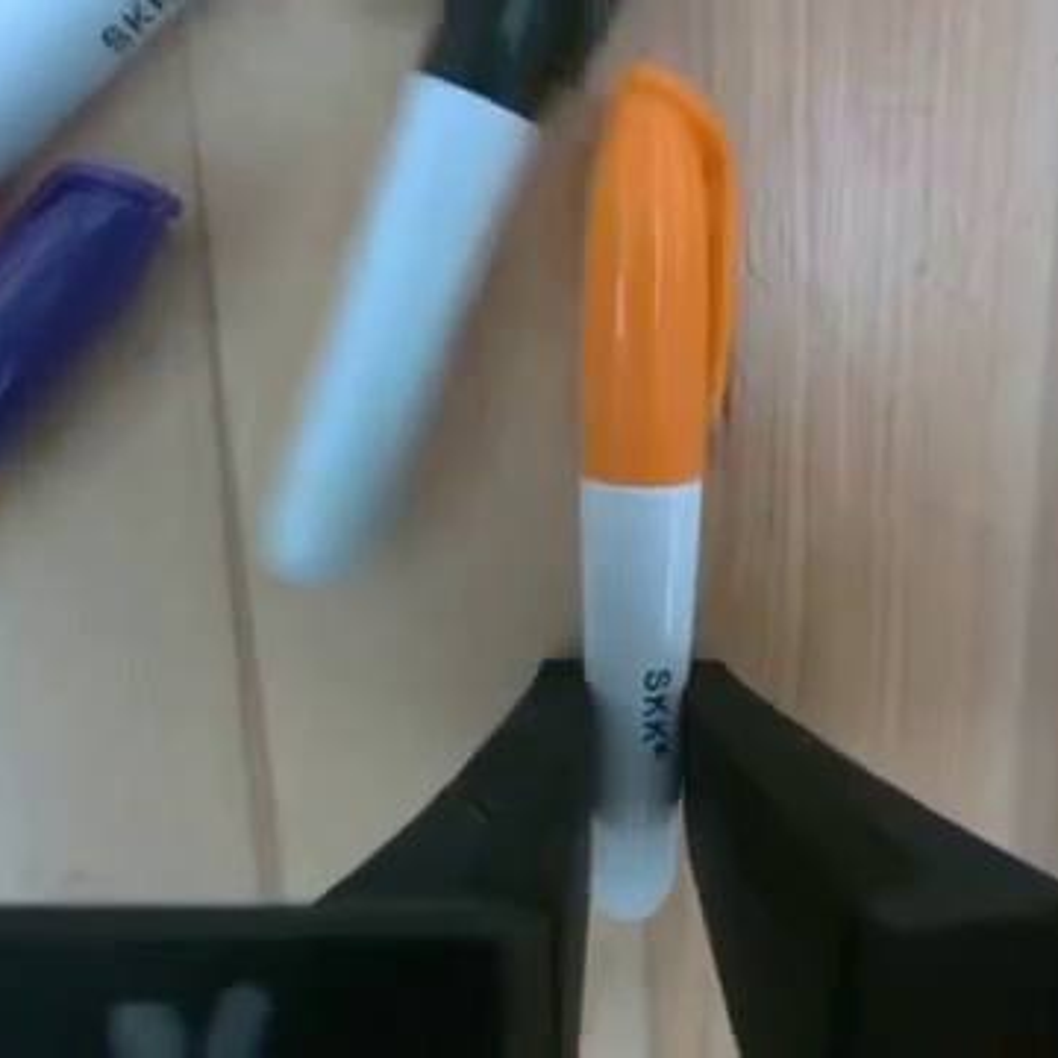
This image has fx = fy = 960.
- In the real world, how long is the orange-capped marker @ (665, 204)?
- 8.0 cm
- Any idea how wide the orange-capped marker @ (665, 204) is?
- 1.0 cm
